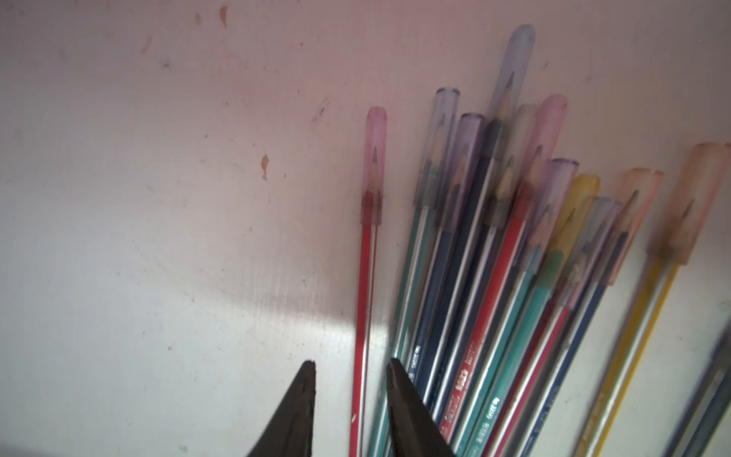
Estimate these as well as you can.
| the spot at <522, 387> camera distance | 5.0 inches. |
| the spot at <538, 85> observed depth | 4.3 inches. |
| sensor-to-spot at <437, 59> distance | 4.3 inches. |
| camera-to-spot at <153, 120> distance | 4.9 inches. |
